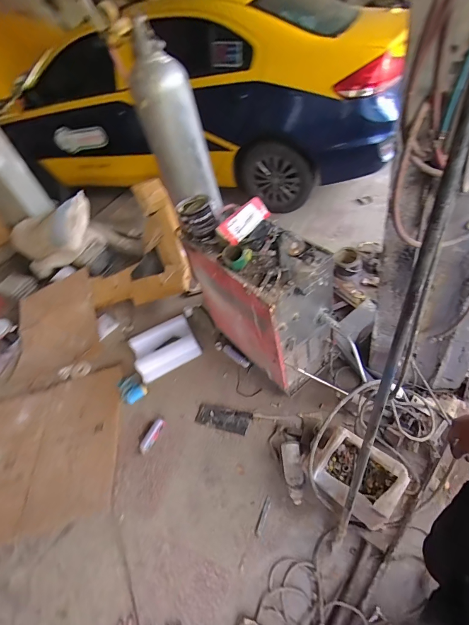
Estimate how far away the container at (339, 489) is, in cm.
127.8
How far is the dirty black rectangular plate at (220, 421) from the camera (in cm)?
161.9
